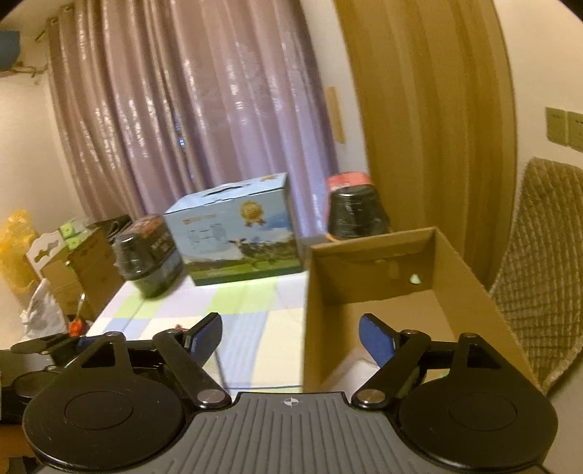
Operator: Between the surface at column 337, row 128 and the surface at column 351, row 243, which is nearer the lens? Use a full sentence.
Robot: Between the surface at column 337, row 128 and the surface at column 351, row 243, the nearer to the camera turns out to be the surface at column 351, row 243.
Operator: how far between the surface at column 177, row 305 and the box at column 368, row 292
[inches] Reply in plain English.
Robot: Straight-line distance, the surface at column 177, row 305 to the box at column 368, row 292: 15.9 inches.
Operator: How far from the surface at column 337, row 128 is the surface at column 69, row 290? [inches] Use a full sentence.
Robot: The segment joining the surface at column 69, row 290 and the surface at column 337, row 128 has a length of 52.4 inches.
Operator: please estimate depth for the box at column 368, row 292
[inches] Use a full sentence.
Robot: The camera is separated from the box at column 368, row 292 by 17.6 inches.
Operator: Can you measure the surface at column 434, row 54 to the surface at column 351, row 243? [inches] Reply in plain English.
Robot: Straight-line distance, the surface at column 434, row 54 to the surface at column 351, row 243: 21.0 inches.
